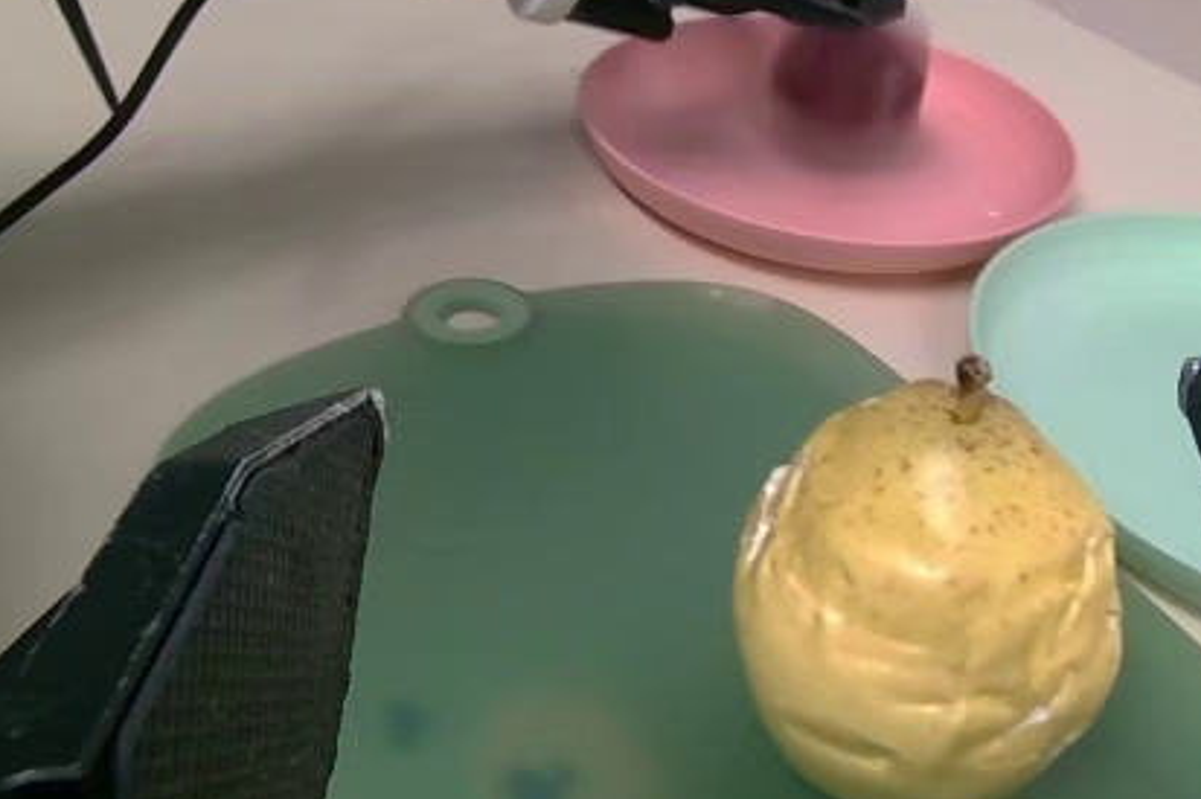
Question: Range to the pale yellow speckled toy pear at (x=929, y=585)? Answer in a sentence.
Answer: The camera is separated from the pale yellow speckled toy pear at (x=929, y=585) by 18.5 cm.

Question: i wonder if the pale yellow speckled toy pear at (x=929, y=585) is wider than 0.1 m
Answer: No

